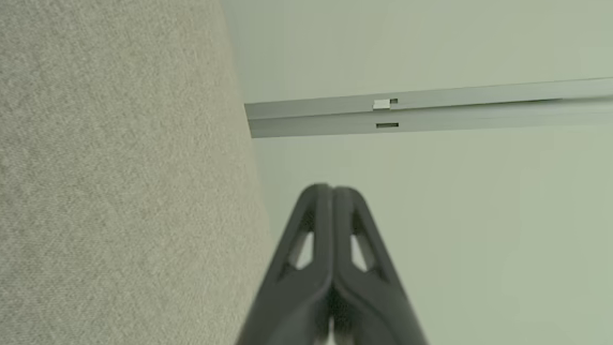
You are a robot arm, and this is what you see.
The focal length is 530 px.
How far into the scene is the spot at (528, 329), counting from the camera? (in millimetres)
It's roughly 1038 millimetres from the lens.
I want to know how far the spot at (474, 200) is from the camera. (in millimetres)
I'd estimate 870 millimetres.
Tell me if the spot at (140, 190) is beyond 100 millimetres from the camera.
yes
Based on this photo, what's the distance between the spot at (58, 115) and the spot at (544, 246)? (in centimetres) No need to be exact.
~90 centimetres
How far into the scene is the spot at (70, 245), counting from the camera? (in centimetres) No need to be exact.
Around 20 centimetres.
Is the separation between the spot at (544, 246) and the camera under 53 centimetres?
no
